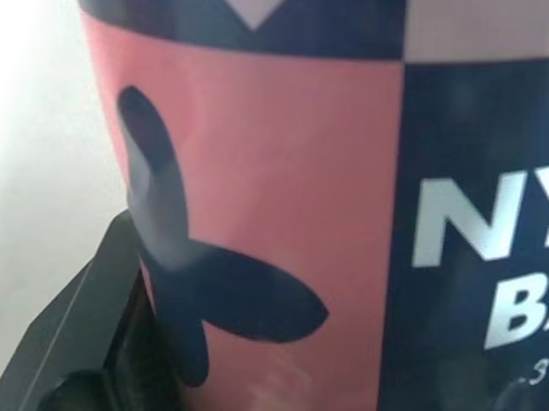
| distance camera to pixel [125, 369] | 62 mm |
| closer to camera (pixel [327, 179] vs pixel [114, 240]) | pixel [327, 179] |
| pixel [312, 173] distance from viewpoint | 52 mm |
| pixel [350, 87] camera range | 46 mm |
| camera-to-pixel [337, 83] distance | 46 mm |
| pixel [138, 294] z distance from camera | 66 mm |
